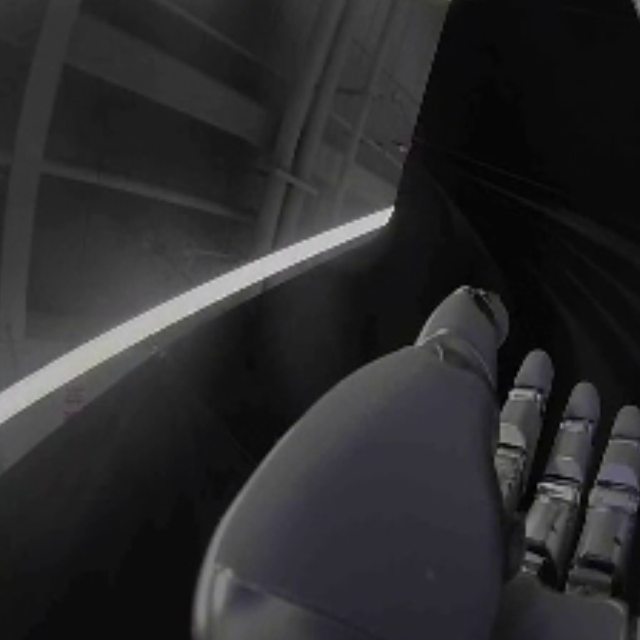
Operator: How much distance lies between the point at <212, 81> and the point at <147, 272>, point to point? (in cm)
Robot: Around 95.3cm.
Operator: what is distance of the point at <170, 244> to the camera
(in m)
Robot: Around 2.346m.
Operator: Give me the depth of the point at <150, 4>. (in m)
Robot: Around 1.761m.
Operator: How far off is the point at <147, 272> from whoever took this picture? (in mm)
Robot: Around 2312mm.
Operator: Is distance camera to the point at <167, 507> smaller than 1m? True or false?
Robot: True.
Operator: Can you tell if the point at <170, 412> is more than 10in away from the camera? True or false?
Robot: True.
